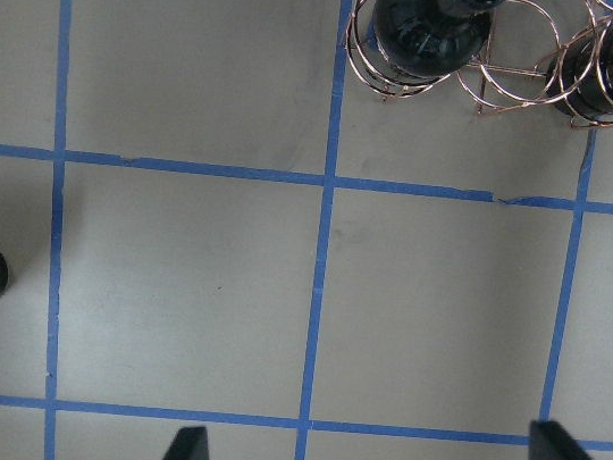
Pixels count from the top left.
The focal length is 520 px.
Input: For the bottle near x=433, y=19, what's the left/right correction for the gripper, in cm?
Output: 4.4 cm right
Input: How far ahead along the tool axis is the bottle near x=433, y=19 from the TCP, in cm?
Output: 13.3 cm
